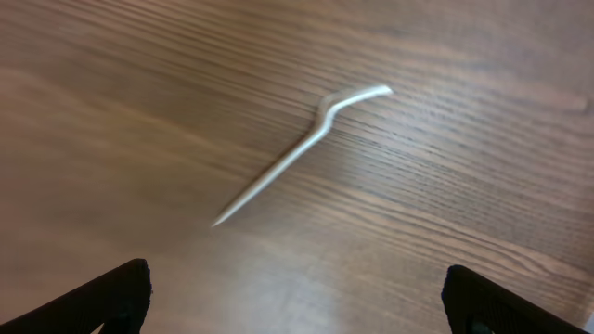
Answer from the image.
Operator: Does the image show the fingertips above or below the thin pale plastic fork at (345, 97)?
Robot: In the image, the fingertips are below the thin pale plastic fork at (345, 97).
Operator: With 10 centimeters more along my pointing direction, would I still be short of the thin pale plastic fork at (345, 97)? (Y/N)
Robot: Y.
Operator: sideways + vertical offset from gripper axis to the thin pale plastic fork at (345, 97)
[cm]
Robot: It's 3.6 centimeters right and 2.0 centimeters up in the gripper's frame.
